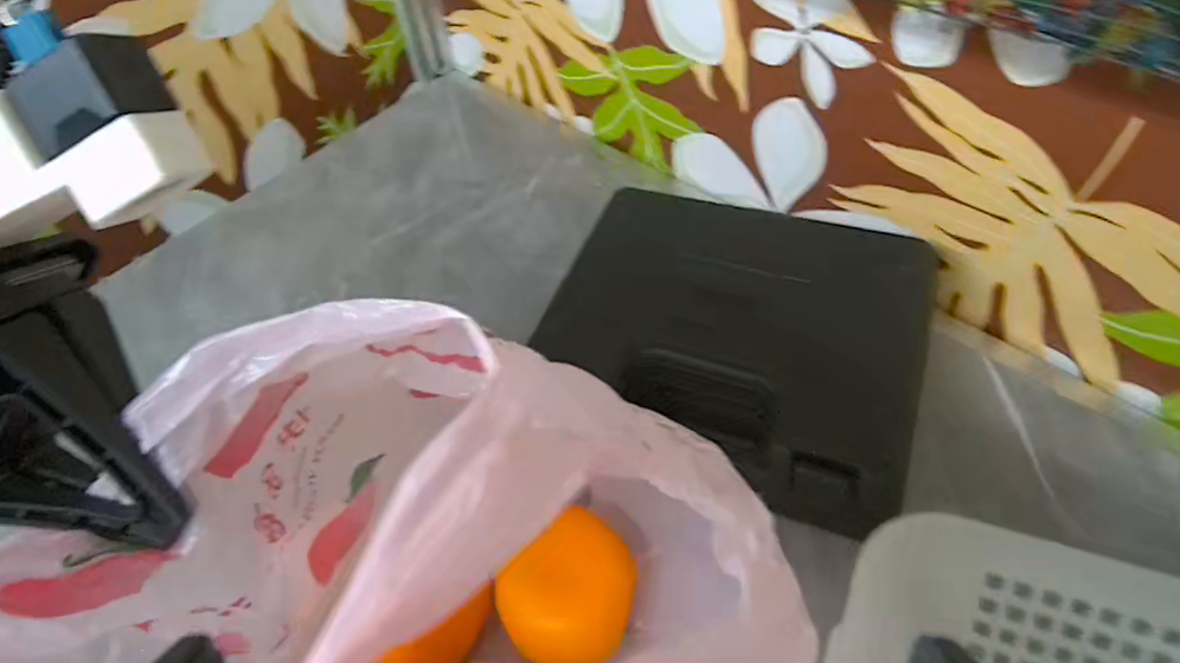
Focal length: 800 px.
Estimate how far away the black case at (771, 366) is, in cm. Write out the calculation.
Real span ~ 22.7 cm
Edges: (538, 326), (919, 393)
Span in the image = sqrt((919 - 538)**2 + (393 - 326)**2) = 387 px
Depth = focal length * real span / span in the image = 800 * 22.7 / 387 = 46.9 cm
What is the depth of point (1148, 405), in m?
0.503
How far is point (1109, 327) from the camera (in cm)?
49.6
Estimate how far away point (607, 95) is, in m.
0.762
